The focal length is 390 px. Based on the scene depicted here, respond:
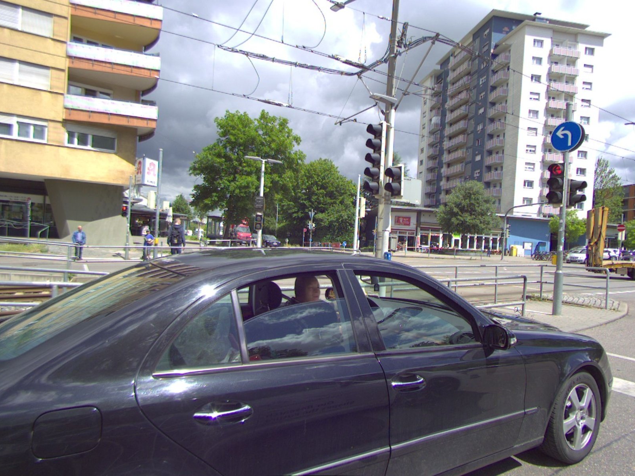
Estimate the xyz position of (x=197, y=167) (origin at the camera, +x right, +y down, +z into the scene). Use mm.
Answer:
(-9171, -5207, 29873)

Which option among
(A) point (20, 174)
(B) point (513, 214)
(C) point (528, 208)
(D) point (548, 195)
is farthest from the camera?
(C) point (528, 208)

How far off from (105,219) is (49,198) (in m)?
3.30

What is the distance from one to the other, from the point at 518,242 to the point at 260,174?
1604 inches

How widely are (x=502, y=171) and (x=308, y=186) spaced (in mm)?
33120

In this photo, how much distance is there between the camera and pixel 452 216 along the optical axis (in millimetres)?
48529

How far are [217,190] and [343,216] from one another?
32.4 metres

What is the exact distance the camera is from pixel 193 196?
30714mm

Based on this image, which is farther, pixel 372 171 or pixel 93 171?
pixel 93 171

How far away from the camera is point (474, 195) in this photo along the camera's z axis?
48896 millimetres

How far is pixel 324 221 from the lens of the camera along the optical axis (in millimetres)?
59554

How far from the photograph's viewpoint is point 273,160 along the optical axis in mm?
30396

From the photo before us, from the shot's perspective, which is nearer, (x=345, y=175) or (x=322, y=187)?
(x=322, y=187)

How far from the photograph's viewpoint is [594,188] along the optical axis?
79.2 m

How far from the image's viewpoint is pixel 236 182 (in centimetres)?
2824

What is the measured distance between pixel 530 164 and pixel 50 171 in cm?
6610

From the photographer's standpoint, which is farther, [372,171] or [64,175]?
[64,175]

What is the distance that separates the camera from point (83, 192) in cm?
2335

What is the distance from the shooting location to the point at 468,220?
47.9m

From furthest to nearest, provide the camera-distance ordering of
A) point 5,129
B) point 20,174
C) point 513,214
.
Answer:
point 513,214
point 20,174
point 5,129

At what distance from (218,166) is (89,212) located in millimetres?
9457

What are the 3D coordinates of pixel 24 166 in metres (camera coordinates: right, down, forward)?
(-15.74, -3.68, 21.03)

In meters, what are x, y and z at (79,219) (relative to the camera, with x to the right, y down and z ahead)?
(-14.18, -1.04, 23.29)
